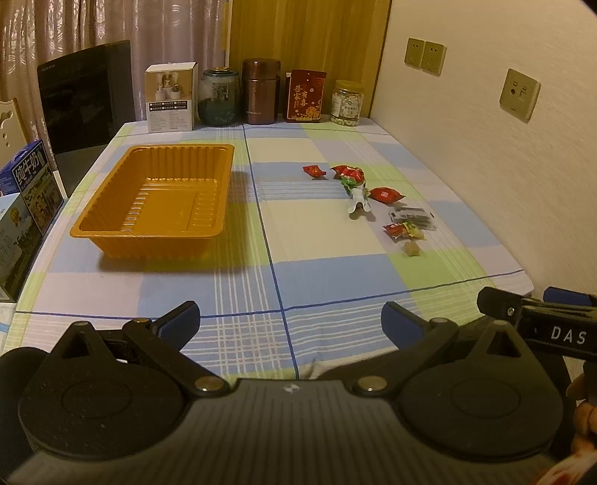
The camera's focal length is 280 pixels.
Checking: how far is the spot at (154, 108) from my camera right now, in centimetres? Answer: about 63.8 centimetres
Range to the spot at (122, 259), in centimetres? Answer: about 34.4 centimetres
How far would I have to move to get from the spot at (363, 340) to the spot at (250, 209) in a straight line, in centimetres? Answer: about 28.1 centimetres
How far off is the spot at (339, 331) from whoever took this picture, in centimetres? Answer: about 30.6 centimetres
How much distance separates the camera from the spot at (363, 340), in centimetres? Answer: about 29.7 centimetres
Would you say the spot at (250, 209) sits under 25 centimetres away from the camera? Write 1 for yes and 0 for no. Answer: 0
